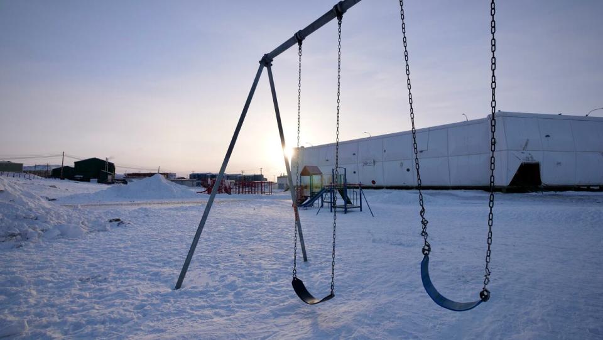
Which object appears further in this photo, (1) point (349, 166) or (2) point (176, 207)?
(1) point (349, 166)

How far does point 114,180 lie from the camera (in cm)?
5094

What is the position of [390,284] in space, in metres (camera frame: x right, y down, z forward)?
(1.43, 1.84, 4.45)

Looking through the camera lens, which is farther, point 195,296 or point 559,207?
point 559,207

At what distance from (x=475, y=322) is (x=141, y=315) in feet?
13.3

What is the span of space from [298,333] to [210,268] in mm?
2878

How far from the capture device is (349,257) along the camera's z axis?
603cm

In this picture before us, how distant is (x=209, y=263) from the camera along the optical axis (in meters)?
5.69

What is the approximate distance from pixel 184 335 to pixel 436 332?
2732mm

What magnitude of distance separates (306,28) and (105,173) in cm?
5472

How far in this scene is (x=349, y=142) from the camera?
94.4ft

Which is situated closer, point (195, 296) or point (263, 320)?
point (263, 320)

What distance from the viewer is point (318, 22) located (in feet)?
15.6

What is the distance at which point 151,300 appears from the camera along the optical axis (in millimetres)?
3893

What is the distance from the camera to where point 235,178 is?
64125mm

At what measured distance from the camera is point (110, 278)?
471 cm

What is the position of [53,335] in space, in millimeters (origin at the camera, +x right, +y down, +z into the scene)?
(-2657, 1771, 2961)

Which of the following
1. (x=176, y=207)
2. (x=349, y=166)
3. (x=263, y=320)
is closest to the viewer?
(x=263, y=320)

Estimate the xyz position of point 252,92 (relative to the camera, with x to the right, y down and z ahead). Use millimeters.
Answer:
(-934, -1482, 5297)

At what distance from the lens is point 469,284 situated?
174 inches

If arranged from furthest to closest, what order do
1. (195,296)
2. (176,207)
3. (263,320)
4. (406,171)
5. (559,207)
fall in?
(406,171)
(176,207)
(559,207)
(195,296)
(263,320)

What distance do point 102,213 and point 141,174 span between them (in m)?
50.5

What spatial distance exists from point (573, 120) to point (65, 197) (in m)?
38.9
